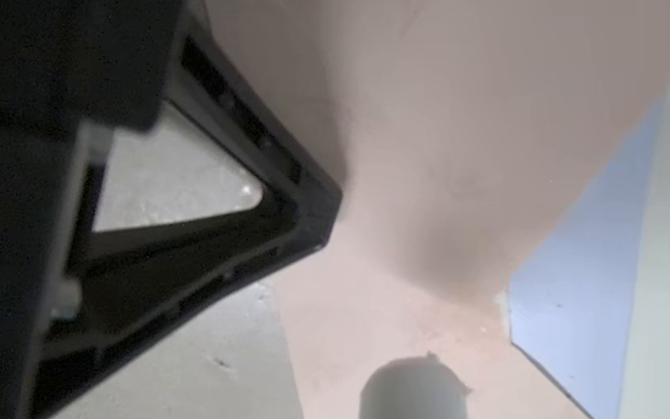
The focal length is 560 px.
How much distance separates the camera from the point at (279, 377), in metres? The point at (279, 377) sits 0.164 metres from the camera.
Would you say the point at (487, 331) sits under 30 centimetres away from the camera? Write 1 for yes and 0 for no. 1
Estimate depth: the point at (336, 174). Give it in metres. The point at (336, 174) lies at roughly 0.140 metres from the camera.
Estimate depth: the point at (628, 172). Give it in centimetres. The estimated depth of the point at (628, 172) from the camera is 12.5 centimetres.
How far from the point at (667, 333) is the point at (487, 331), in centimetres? The vector from the point at (487, 331) to the point at (667, 333) has a length of 4.8 centimetres.
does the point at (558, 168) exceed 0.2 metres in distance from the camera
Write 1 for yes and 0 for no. 0
